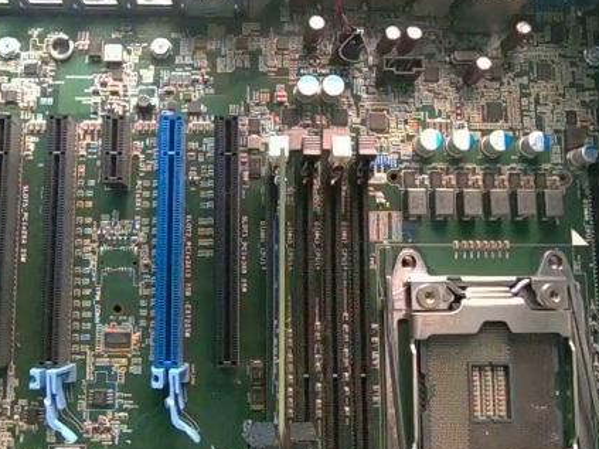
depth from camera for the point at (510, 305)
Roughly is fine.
~21 cm.

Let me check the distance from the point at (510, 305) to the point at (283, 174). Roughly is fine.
~10 cm.

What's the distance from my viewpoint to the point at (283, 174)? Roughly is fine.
~19 cm.

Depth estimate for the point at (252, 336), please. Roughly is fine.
~20 cm.

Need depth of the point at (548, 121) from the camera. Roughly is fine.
~23 cm.

